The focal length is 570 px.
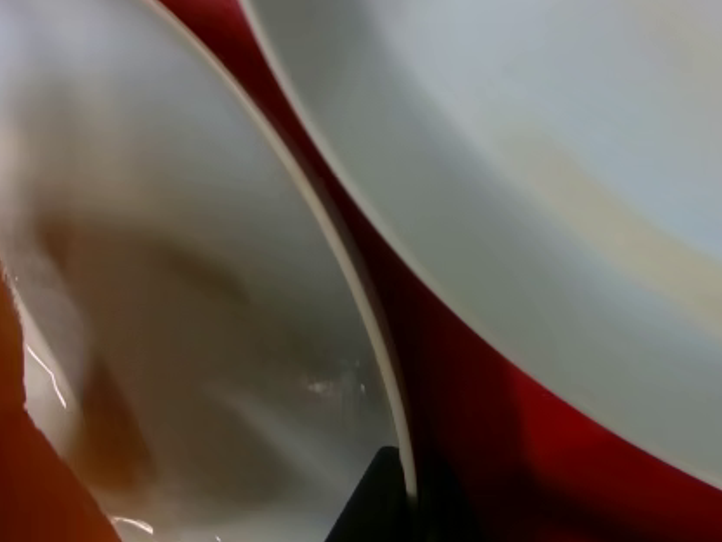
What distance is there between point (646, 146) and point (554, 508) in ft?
0.186

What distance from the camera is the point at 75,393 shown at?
0.125 metres

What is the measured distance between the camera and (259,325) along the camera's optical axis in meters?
0.101

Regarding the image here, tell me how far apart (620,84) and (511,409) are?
49 mm

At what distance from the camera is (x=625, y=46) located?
6.9 centimetres

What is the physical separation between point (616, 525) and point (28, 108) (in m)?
0.126

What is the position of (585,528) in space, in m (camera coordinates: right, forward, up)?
(0.036, 0.086, -0.041)

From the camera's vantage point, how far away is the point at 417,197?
0.082m

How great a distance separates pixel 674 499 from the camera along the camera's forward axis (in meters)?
0.079

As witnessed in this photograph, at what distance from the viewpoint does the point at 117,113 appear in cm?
10.2

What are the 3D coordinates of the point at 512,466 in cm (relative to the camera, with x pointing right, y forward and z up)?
(2.4, 8.8, -3.1)

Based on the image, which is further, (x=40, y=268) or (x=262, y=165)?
(x=40, y=268)

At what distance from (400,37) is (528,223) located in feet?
0.105

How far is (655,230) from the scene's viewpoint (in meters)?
0.073

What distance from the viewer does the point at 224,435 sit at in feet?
0.368

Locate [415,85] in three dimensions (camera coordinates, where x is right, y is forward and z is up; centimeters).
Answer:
(0.8, 8.0, 2.7)

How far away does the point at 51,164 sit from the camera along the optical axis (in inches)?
4.39

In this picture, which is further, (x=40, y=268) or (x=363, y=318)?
(x=40, y=268)

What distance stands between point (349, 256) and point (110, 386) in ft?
0.210

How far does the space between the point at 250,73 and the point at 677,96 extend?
62mm

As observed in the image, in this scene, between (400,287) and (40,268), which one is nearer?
(400,287)
